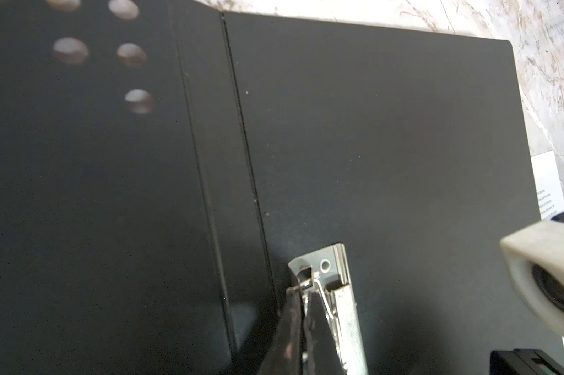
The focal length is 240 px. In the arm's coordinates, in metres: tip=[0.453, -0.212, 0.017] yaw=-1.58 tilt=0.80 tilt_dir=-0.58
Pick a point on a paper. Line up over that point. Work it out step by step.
Paper: pixel (548, 188)
Going straight down, the gripper lands at: (297, 306)
Error right in the picture ≈ 0.313 m
Error up in the picture ≈ 0.065 m
Picture right, in the arm's axes = (cos(yaw), sin(yaw)) = (cos(-1.58), sin(-1.58)) = (-0.009, -1.000)
Picture up, in the arm's axes = (-sin(yaw), cos(yaw)) = (1.000, -0.009)
Move = error right × picture right + error up × picture up = 0.313 × (-0.009, -1.000) + 0.065 × (1.000, -0.009) = (0.062, -0.314) m
New position = tip + move = (0.453, -0.212) + (0.062, -0.314) = (0.515, -0.526) m
Distance to move = √(0.062² + (-0.314)²) = 0.320 m
Lined up already (within 0.02 m)? 0.320 ≥ 0.02, so no
